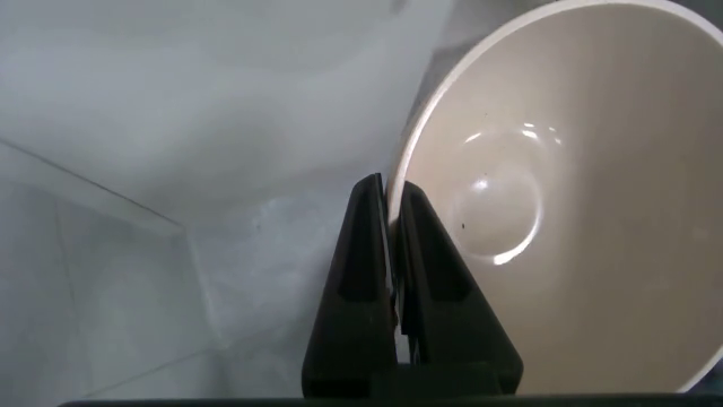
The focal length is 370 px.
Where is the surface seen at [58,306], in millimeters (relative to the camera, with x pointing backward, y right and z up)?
(-317, -264, -85)

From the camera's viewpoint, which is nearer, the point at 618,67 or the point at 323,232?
the point at 618,67

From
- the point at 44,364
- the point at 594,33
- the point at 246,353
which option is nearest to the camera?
the point at 594,33

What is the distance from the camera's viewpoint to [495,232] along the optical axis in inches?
6.79

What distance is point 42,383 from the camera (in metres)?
0.27

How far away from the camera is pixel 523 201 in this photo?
0.568 ft

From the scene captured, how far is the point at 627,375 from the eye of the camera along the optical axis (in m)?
0.13

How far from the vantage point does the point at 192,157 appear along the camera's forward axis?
16.78 inches

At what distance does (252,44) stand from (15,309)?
10.62 inches

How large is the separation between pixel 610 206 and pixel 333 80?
299mm

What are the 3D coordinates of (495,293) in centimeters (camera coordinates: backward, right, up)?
(-16.7, 6.1, -3.8)

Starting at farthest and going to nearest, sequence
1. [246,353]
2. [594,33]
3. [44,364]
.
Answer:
[246,353] > [44,364] > [594,33]

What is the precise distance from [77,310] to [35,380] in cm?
8.5

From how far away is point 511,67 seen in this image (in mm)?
135

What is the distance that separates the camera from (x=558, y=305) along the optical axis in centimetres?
16.4

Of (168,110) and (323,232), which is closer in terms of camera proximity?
(168,110)

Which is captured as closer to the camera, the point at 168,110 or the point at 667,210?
the point at 667,210

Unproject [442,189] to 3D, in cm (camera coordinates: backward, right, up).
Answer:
(-16.1, 3.6, 0.9)

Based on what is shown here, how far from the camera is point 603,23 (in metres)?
0.12

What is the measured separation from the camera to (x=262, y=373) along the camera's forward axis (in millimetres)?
711

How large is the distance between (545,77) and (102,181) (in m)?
0.43

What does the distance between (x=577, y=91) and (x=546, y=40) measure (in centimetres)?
3.2

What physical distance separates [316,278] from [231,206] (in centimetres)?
22.6
